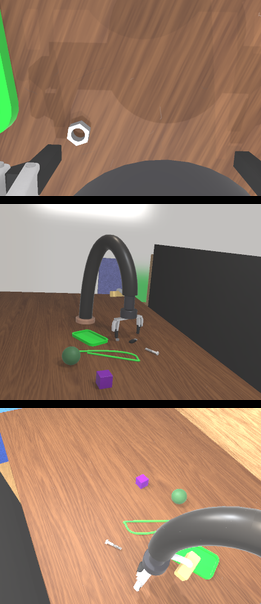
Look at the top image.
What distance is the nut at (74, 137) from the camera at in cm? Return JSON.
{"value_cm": 16.8}
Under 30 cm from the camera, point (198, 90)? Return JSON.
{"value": true}
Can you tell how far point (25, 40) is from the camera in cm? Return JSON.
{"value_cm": 15.7}
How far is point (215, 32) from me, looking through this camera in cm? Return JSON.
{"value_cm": 15.6}
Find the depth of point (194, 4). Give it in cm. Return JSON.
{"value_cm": 15.2}
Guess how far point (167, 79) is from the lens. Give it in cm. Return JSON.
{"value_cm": 16.2}
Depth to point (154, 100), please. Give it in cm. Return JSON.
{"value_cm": 16.6}
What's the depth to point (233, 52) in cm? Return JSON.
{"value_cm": 15.8}
